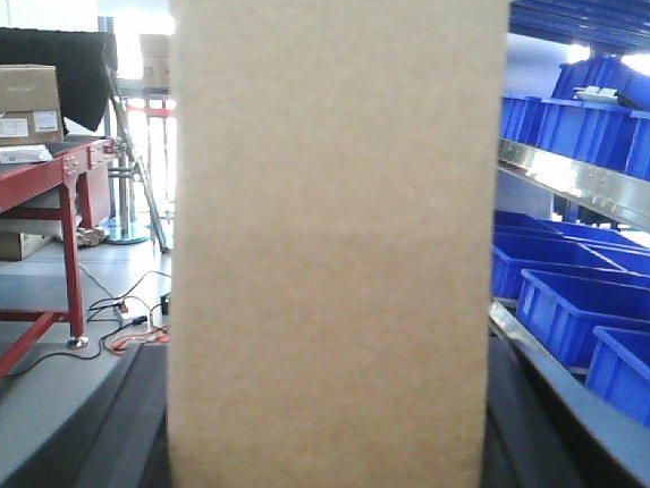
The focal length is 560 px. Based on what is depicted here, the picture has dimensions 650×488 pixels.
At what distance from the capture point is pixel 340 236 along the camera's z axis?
0.08 meters

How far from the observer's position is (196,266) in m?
0.08

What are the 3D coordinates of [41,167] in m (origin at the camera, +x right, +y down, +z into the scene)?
(-0.898, -0.243, 1.767)

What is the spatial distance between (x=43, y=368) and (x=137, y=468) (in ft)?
7.57

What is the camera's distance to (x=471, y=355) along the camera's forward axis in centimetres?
8.0

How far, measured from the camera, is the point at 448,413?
8.0 centimetres

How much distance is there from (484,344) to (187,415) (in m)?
0.04

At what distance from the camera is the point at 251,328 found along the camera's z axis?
0.08 m

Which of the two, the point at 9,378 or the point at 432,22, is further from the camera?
the point at 9,378

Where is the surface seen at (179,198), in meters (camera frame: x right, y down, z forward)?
(-0.020, -0.006, 0.075)

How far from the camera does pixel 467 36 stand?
7.5cm

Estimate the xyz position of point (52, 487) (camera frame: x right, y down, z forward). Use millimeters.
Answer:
(-32, 29, 68)

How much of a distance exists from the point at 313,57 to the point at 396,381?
4.6 cm

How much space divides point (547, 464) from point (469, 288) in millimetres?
24

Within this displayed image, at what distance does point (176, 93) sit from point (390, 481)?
0.201ft

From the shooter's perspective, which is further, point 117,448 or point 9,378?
point 9,378

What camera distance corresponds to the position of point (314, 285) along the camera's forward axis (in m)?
0.08

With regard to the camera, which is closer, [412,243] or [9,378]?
[412,243]

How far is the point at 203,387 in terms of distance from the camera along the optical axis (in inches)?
3.11

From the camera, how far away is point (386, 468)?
81mm
